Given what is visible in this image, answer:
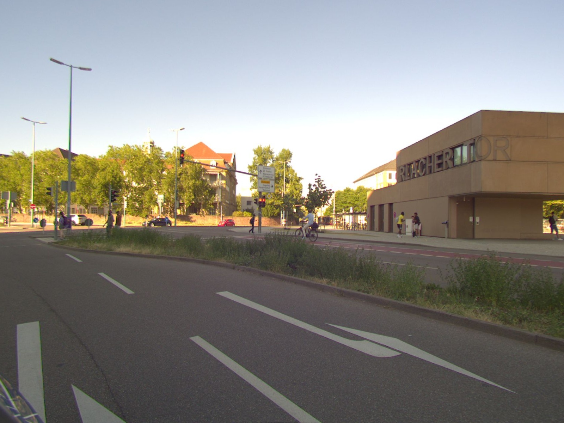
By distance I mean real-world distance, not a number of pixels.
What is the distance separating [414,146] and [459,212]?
24.9 feet

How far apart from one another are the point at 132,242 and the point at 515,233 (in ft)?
79.7

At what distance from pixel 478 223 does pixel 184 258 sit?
20.6 meters

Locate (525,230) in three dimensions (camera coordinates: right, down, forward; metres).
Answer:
(17.01, 1.26, 24.63)

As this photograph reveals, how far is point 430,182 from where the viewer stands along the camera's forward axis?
26.5 metres

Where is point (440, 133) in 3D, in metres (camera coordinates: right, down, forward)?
(11.30, -5.46, 25.18)

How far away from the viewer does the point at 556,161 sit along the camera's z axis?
20.7 meters

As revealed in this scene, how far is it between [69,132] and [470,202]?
28.8 meters

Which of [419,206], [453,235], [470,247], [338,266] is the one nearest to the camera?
[338,266]

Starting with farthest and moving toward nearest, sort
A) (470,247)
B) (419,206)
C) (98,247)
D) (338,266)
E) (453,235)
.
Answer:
(419,206) → (453,235) → (470,247) → (98,247) → (338,266)

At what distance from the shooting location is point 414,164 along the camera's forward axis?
2930cm

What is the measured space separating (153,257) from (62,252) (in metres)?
5.60

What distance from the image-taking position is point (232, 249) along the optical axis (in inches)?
463

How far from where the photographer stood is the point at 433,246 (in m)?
19.5

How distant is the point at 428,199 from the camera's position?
26.9 meters

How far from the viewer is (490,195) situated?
2089 cm

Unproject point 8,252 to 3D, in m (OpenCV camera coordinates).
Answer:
(-12.16, 1.77, 15.62)

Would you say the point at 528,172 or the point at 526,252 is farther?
the point at 528,172

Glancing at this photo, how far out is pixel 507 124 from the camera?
20.5 meters

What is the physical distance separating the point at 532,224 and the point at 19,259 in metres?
29.5

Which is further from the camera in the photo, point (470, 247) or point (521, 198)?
point (521, 198)

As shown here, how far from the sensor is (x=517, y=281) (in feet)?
20.0

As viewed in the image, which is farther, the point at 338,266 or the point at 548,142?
the point at 548,142
